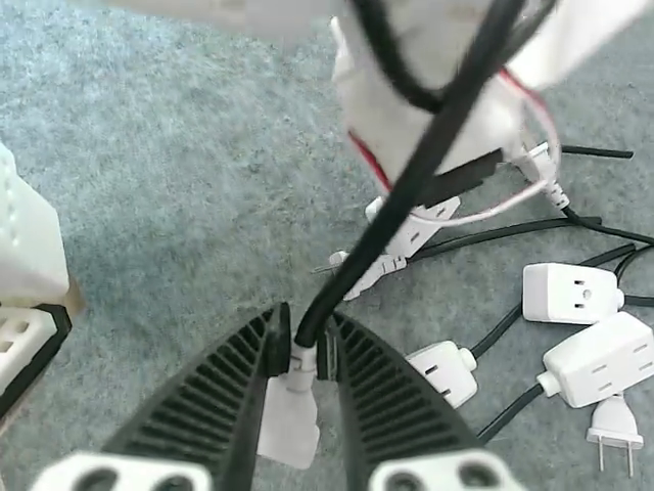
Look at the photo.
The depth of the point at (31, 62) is 244 millimeters.
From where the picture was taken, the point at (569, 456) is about 236 millimeters away.
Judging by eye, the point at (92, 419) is 204 millimeters from the camera.
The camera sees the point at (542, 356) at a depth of 248 millimeters.
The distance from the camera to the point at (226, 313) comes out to 226 millimeters.
